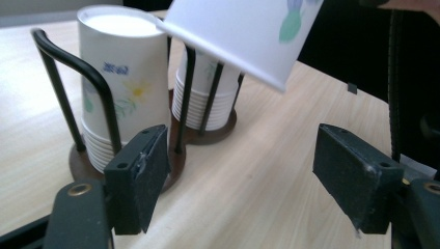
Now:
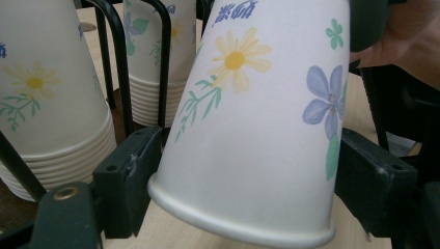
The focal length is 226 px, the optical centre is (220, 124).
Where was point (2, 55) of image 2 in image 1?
[125, 73]
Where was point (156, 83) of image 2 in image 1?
[205, 94]
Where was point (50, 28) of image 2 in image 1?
[154, 56]
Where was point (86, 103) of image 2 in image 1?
[161, 107]
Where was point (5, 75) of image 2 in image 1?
[123, 86]
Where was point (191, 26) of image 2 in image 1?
hidden
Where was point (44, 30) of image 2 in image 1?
[151, 57]
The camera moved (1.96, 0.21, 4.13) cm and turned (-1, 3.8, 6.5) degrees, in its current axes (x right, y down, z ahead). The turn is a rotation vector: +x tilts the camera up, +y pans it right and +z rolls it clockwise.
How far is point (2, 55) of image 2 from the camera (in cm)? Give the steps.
Same point in image 1: (125, 73)
Lens distortion: small
Without the rotation = (125, 73) rotated by (1, -3.8, -6.5) degrees = (101, 80)
Parallax in x = 101 - 2 = 99 px
Pixels from centre = 101 - 220 = -119 px
Depth = (focal length × move right - pixels from centre × move ahead) / parallax = (226 × 1.96 - (-119) × 4.13) / 99 = (442.96 - (-491.47)) / 99 = 934.43 / 99 = 9.4 cm
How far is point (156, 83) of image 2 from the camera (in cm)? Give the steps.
Same point in image 1: (205, 94)
Lens distortion: small
Without the rotation = (205, 94) rotated by (1, -3.8, -6.5) degrees = (186, 93)
Parallax in x = 186 - 156 = 30 px
Pixels from centre = 186 - 220 = -34 px
Depth = (focal length × move right - pixels from centre × move ahead) / parallax = (226 × 1.96 - (-34) × 4.13) / 30 = (442.96 - (-140.42)) / 30 = 583.38 / 30 = 19.4 cm
